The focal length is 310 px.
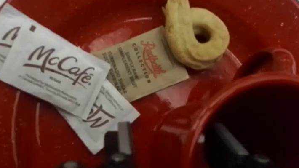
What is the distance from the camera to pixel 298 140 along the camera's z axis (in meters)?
0.178

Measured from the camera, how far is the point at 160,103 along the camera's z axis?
23.0 centimetres

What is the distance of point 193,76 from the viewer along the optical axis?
23.6 centimetres

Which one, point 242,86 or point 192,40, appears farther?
point 192,40

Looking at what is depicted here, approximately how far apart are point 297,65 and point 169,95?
9.3 centimetres

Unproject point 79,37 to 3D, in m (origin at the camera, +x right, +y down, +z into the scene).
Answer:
(-0.051, -0.034, 0.223)

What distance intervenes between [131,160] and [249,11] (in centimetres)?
16.1

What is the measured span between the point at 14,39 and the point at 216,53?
0.140m

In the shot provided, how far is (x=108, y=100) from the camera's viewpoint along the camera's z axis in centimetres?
22.0

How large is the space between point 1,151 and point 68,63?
0.246 ft

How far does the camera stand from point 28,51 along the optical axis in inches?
8.00

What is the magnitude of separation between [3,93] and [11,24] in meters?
0.046

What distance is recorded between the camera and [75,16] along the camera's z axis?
0.717ft

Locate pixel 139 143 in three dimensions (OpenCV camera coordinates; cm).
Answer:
(-0.7, 4.3, 22.1)

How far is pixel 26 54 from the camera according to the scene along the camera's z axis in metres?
0.203

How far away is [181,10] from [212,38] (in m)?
0.030

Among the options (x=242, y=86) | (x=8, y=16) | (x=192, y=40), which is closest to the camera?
(x=242, y=86)

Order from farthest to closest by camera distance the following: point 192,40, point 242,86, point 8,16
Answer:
point 192,40
point 8,16
point 242,86

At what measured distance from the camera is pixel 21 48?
0.202 meters

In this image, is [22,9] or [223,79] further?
[223,79]

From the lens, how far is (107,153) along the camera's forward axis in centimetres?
13.3

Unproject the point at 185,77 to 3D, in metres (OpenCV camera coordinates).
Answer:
(0.026, -0.004, 0.233)
